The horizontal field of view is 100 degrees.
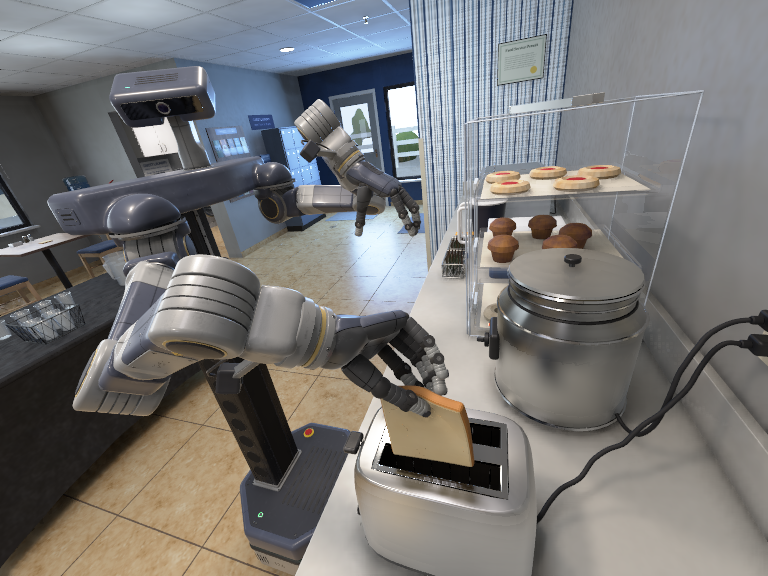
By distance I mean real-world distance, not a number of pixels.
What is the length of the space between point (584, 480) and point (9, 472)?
2.139 m

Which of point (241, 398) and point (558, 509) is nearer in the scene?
point (558, 509)

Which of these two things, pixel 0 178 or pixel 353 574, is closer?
pixel 353 574

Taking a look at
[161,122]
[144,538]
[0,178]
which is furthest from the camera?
[0,178]

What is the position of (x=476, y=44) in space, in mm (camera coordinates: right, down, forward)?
(589, -1550, 2059)

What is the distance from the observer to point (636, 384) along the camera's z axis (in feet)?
2.281

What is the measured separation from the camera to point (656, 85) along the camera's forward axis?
2.722ft

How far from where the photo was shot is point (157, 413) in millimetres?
2103

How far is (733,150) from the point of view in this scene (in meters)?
0.550

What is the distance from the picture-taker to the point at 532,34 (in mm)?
1957

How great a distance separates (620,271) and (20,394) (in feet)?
7.123

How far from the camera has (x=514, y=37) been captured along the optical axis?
1988mm

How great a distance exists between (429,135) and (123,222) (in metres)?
2.226

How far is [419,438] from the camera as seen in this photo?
379mm

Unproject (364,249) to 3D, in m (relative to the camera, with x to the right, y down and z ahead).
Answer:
(-0.266, -0.525, 4.413)

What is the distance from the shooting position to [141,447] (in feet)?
6.140

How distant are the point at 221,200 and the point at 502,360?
2.418 ft

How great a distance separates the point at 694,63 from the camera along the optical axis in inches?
26.34

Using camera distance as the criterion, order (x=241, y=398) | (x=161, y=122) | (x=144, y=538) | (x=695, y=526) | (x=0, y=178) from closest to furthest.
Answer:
1. (x=695, y=526)
2. (x=161, y=122)
3. (x=241, y=398)
4. (x=144, y=538)
5. (x=0, y=178)

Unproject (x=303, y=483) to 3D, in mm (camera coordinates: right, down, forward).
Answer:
(-321, 779, 1288)

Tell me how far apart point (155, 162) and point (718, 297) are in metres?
7.887

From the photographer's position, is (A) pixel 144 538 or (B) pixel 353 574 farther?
(A) pixel 144 538

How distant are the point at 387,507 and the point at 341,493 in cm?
20.7
